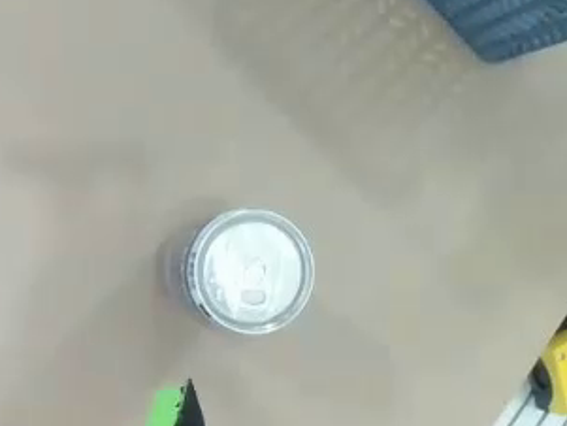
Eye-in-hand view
Range to point (187, 234) (inches)? Answer in JSON.
Answer:
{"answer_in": 15}
Range to point (85, 174) (inches)? Answer in JSON.
Answer:
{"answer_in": 15}
Range to point (202, 206) (inches)? Answer in JSON.
Answer:
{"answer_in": 15}
